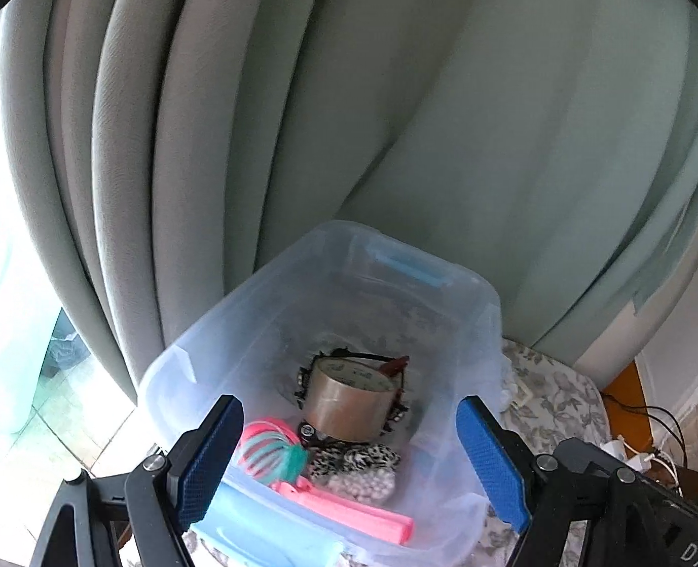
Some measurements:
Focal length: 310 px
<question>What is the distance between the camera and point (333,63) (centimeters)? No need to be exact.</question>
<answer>29 cm.</answer>
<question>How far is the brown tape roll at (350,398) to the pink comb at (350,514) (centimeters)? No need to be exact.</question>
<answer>12 cm.</answer>
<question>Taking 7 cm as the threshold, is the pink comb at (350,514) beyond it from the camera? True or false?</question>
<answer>True.</answer>
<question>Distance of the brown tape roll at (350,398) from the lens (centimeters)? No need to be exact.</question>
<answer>27 cm.</answer>
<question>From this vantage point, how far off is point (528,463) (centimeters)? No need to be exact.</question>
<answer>7 cm.</answer>
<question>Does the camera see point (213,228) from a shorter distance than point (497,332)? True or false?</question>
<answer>True.</answer>
